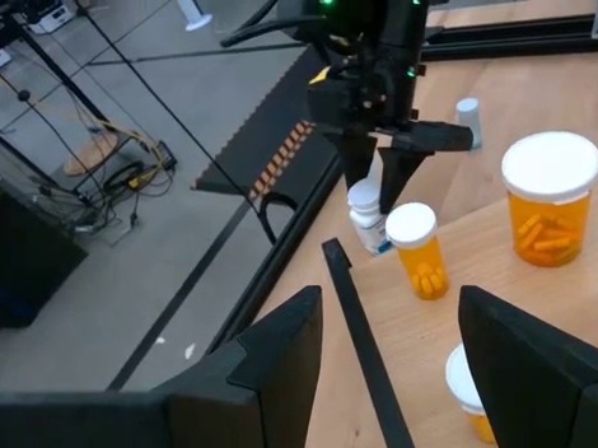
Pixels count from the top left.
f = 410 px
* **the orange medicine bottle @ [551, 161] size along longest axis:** 7.5 cm
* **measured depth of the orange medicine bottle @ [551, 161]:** 20.0 cm
